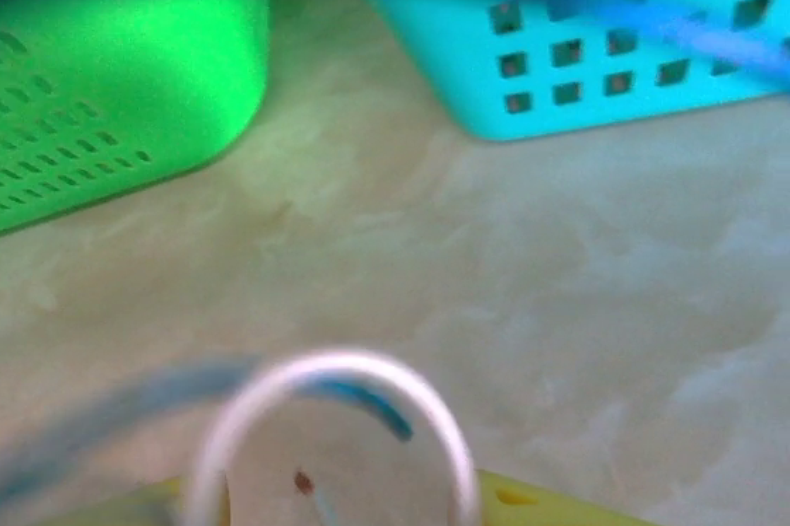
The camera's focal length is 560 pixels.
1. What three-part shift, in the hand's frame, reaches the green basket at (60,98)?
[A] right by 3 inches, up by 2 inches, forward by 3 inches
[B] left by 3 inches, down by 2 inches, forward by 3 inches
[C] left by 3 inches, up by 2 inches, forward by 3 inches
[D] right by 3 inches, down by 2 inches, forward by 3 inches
[C] left by 3 inches, up by 2 inches, forward by 3 inches
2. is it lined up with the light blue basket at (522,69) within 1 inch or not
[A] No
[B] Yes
[A] No
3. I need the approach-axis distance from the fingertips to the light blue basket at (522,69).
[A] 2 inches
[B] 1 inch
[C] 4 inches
[A] 2 inches
